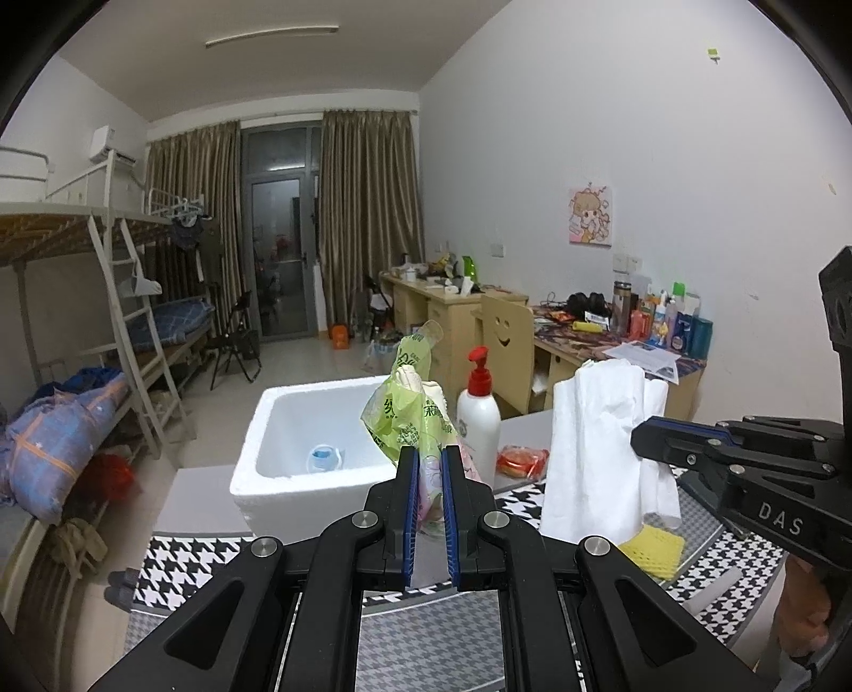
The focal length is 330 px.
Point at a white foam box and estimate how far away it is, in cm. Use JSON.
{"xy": [288, 503], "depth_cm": 19.8}
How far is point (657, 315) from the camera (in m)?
1.05
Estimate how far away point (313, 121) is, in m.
2.79
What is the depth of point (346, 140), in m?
2.97
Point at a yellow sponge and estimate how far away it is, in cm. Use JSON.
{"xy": [655, 551], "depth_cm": 27.0}
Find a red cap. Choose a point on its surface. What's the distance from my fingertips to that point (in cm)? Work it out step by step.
Where the fingertips would meet: pixel (427, 456), depth: about 13.1 cm
Red cap: pixel (480, 378), depth: about 35.6 cm
Ahead = object depth - fingertip depth = 35.6 - 13.1 = 22.5 cm
Right of the fingertips: about 5.7 cm
Down from the fingertips: about -2.6 cm
Total distance = sqrt(ahead^2 + right^2 + down^2) = sqrt(22.5^2 + 5.7^2 + (-2.6)^2) = 23.4 cm
